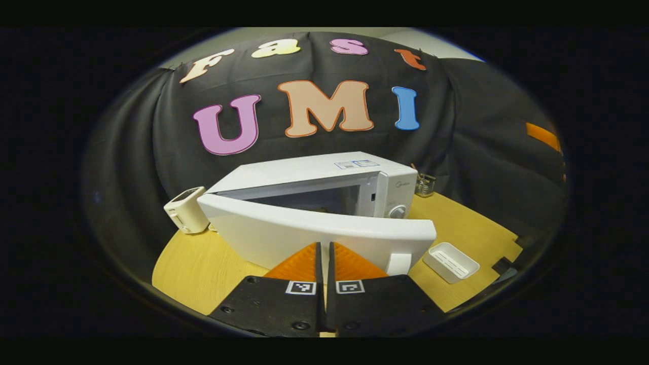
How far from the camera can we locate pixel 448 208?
49.2 cm

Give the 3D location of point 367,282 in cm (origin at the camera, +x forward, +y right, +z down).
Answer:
(7.4, 2.4, 6.2)

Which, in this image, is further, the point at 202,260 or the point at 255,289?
the point at 202,260

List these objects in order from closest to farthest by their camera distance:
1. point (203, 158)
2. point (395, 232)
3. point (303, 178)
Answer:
point (395, 232), point (303, 178), point (203, 158)

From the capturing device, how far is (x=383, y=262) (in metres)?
0.158

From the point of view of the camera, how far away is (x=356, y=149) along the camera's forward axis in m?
0.664

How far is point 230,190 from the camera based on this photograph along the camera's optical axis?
0.251 metres

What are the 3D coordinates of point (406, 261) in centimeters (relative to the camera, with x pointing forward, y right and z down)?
(13.3, 8.3, 8.9)

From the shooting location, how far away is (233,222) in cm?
20.2

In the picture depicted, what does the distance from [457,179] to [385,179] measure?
84.9cm

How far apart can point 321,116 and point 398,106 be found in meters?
0.378

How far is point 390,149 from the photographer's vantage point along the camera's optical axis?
2.304ft

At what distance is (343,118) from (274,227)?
22.67 inches

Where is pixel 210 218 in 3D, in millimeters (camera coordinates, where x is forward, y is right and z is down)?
(229, -202, 68)

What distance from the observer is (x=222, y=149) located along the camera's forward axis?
1.767 ft

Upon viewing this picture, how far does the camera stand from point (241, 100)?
47.6 cm

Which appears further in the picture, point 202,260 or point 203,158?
point 203,158

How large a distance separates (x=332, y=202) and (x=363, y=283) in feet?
1.219

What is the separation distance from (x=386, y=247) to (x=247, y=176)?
297 mm

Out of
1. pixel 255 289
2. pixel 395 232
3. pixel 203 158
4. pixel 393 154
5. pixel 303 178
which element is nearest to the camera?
pixel 255 289

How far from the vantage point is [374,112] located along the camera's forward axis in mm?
614

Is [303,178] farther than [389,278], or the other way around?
[303,178]

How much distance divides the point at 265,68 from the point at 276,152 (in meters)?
0.411
